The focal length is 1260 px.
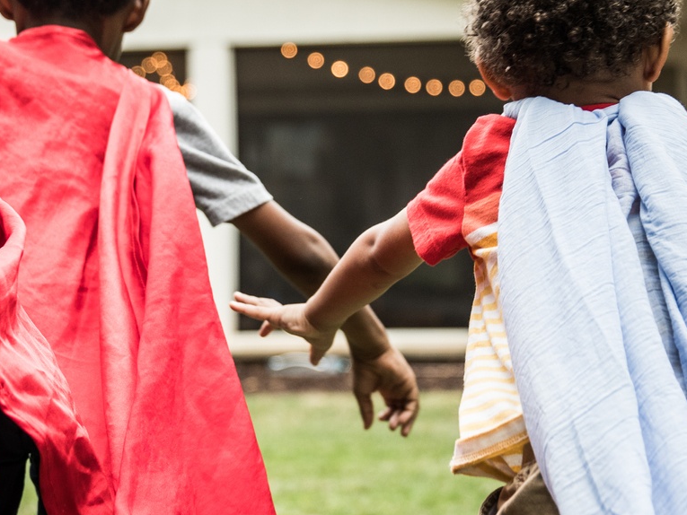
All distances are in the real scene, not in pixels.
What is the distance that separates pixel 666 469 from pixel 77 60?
129 cm

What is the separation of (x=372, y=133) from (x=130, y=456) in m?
9.41

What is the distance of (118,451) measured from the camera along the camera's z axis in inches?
76.0

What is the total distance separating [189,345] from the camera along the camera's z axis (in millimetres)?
2078

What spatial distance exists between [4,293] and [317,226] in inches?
375

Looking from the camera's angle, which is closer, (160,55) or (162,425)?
(162,425)

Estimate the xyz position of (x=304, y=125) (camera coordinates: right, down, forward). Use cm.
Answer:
(-34, -116, 1112)

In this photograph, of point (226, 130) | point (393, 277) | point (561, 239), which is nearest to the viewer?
point (561, 239)

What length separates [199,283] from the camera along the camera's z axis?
2144 mm

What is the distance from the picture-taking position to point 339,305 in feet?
7.60

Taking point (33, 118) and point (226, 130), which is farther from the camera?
point (226, 130)

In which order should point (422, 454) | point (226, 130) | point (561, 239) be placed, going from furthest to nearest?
point (226, 130) → point (422, 454) → point (561, 239)

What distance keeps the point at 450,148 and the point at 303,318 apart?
9.01 meters

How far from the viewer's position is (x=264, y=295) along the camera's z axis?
11.4 meters

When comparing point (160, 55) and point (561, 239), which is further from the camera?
point (160, 55)

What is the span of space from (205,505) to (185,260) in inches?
16.7

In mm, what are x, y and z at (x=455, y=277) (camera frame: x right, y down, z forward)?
(989, 181, 11200)

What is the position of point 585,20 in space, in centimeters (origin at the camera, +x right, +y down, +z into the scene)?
(37, -36, 194)

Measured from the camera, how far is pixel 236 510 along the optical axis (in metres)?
2.00

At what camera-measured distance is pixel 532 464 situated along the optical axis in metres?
1.86

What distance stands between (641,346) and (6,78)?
1216 mm

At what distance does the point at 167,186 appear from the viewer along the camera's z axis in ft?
7.25

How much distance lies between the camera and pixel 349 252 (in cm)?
223
